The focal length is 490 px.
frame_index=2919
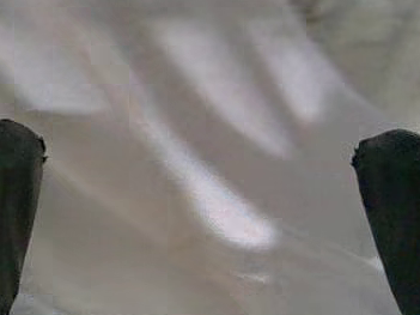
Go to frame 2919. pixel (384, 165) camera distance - 9.5 centimetres.
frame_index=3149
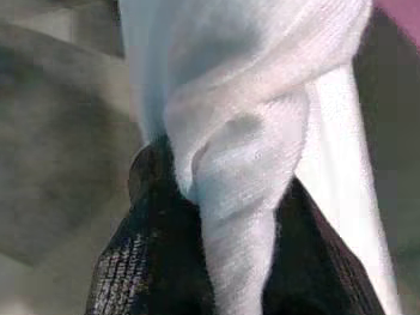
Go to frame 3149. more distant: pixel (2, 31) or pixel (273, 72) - Pixel (2, 31).
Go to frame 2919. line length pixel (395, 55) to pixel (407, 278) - 94.5 centimetres.
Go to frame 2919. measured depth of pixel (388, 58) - 95.0 centimetres.
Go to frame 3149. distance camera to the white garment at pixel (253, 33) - 5.9 centimetres.
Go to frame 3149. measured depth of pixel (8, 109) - 90.0 centimetres.
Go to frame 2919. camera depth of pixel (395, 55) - 95.0 centimetres.
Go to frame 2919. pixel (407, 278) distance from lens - 8.7 centimetres.
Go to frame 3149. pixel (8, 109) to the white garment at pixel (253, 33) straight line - 93.2 centimetres.
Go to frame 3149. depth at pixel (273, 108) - 6.3 centimetres.
